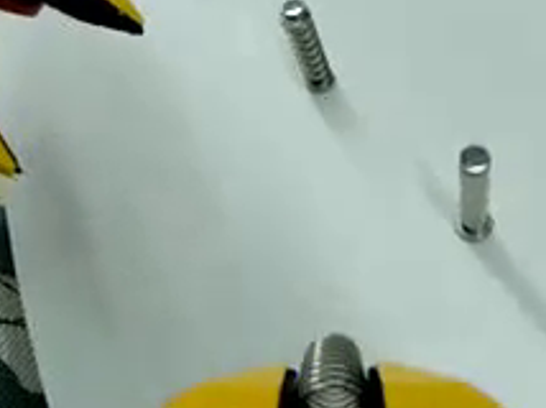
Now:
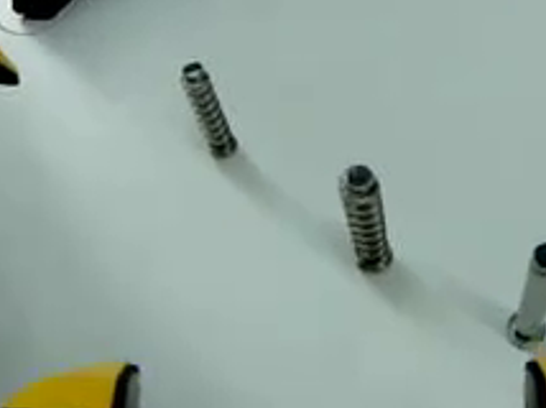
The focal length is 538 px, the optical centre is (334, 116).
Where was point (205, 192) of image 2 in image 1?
[301, 128]
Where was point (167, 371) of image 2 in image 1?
[236, 313]
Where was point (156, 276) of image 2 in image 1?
[239, 213]
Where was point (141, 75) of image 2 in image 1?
out of view
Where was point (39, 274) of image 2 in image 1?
[123, 192]
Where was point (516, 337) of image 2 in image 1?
out of view
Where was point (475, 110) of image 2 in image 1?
out of view
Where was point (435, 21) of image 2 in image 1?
out of view
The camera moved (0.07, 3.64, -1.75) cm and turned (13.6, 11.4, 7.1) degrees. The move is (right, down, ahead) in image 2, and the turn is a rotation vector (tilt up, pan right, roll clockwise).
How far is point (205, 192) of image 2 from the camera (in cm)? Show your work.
In image 1: (301, 128)
Lens distortion: small
Without the rotation = (301, 128) rotated by (-13.6, -11.4, -7.1) degrees = (197, 273)
Parallax in y = 273 − 192 = 81 px
Pixels from centre = 273 − 116 = 157 px
Depth = (focal length × move down − pixels from centre × move ahead) / parallax = (538 × 3.64 − 157 × (-1.75)) / 81 = (1958.32 − (-274.75)) / 81 = 2233.07 / 81 = 27.6 cm
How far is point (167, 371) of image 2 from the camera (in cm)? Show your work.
In image 1: (236, 313)
Lens distortion: too large to triangulate
Estimated depth ≈ 20.7 cm
